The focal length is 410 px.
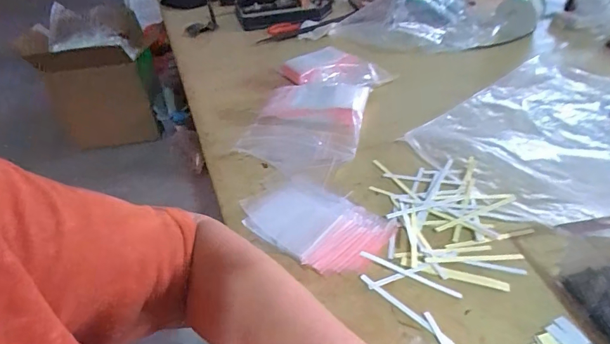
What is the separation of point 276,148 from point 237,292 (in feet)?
0.960

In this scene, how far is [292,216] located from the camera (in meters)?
0.445

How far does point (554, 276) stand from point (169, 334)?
100.3cm

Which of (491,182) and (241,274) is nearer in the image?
(241,274)

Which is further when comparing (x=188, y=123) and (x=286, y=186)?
(x=188, y=123)

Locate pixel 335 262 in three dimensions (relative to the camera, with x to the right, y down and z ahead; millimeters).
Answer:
(29, 88, 398)

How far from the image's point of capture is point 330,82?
63.6 centimetres

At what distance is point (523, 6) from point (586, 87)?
0.738ft

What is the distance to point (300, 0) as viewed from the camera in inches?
32.48

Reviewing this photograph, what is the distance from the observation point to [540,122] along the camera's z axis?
0.574 meters

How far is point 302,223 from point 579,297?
10.26 inches

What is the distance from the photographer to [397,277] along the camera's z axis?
0.390 meters

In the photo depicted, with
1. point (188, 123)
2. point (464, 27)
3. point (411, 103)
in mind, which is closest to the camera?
point (411, 103)

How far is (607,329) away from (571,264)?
6.9cm

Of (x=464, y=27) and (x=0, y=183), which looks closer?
(x=0, y=183)

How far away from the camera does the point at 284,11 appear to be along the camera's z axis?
2.813 ft

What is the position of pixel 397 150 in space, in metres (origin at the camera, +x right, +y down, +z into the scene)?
(0.124, -0.028, 0.547)

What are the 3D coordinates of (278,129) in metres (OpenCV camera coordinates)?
(-0.036, -0.057, 0.555)

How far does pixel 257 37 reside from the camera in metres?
0.877

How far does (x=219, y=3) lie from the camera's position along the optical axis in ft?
3.002

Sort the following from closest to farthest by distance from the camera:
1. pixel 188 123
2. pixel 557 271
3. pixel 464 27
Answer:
pixel 557 271, pixel 464 27, pixel 188 123

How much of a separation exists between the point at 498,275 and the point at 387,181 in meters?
0.163

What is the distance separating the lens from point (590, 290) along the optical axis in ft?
1.137
